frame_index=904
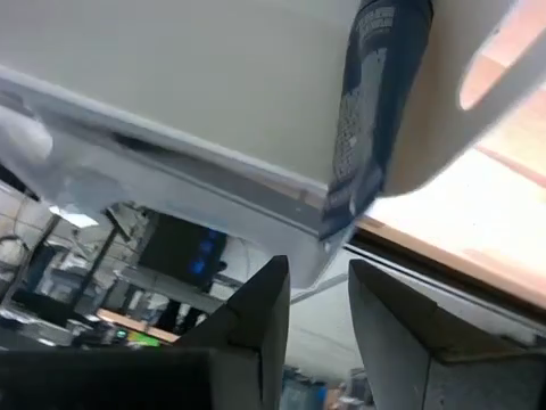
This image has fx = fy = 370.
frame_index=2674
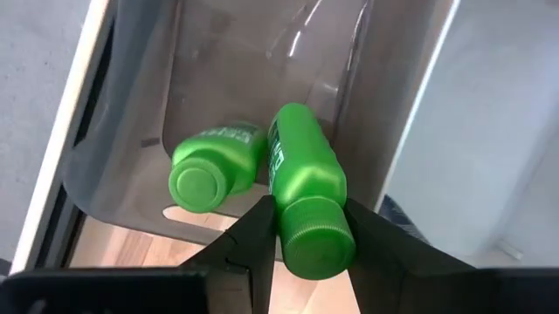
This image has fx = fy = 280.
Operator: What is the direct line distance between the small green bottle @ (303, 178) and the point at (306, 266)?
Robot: 2.9 centimetres
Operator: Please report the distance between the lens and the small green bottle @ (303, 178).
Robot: 9.7 centimetres
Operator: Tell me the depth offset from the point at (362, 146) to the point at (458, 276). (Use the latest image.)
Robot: -11.6 centimetres
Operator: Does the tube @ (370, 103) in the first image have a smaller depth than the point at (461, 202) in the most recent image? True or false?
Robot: true
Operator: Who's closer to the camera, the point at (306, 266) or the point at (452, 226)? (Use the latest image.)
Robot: the point at (306, 266)
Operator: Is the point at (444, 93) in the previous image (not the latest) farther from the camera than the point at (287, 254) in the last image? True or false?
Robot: true
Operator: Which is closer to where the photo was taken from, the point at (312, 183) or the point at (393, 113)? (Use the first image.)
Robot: the point at (393, 113)
